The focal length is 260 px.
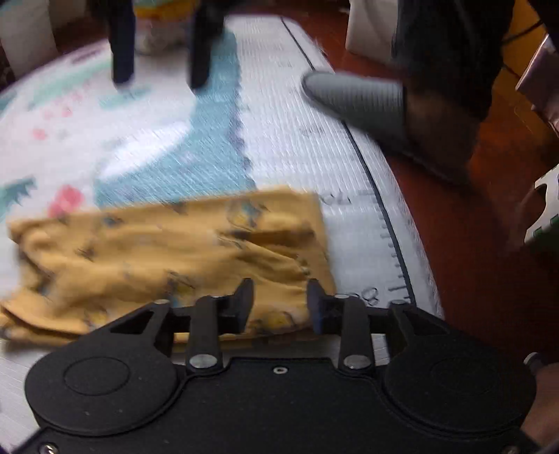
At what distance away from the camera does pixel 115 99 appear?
325 millimetres

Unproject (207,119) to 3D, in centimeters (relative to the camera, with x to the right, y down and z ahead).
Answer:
(-9.1, -13.2, 29.3)

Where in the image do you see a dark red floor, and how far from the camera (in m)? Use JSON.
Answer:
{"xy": [471, 262], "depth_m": 0.213}

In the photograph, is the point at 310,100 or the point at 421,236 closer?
the point at 421,236

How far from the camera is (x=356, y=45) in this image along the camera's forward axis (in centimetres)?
43.9

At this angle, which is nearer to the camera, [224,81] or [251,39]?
[224,81]

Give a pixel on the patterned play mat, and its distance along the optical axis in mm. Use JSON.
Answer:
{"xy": [287, 114], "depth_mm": 304}

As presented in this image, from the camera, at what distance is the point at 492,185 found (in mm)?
277

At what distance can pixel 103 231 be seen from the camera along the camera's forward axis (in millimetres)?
183

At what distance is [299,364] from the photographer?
6.0 cm

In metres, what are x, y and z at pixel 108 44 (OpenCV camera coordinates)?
(-0.514, -0.538, 0.495)

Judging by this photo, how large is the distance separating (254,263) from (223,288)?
2.7cm

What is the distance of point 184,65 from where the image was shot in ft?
1.24

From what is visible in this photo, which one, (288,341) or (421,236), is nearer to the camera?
(288,341)

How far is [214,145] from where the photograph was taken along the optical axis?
269mm

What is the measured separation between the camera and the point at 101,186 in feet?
0.77

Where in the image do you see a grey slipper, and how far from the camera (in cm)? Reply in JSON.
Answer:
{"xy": [359, 101], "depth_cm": 28.0}

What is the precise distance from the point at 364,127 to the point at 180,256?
0.25m

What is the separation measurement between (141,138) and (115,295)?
0.665 feet

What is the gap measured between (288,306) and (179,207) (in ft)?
0.38

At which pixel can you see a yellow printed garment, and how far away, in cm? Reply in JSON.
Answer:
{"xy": [168, 259], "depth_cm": 17.4}
